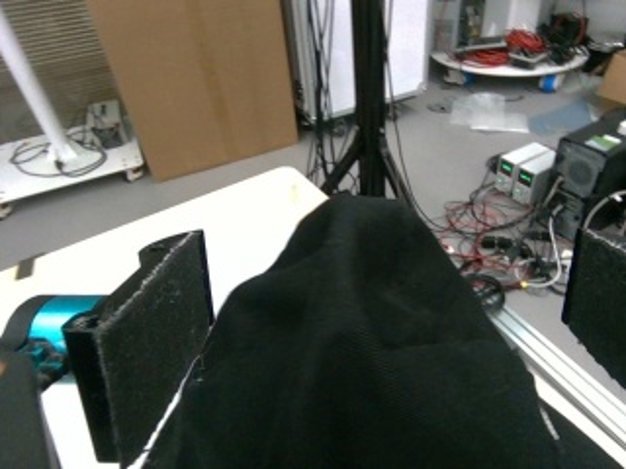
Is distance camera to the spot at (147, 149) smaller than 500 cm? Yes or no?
Yes

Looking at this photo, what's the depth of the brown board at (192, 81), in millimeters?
About 1881 mm

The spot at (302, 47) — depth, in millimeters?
About 1945 mm

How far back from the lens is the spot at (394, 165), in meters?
About 1.538 m

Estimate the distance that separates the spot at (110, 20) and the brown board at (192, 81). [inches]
About 14.3 in

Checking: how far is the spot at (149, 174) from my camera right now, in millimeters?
About 2104 mm

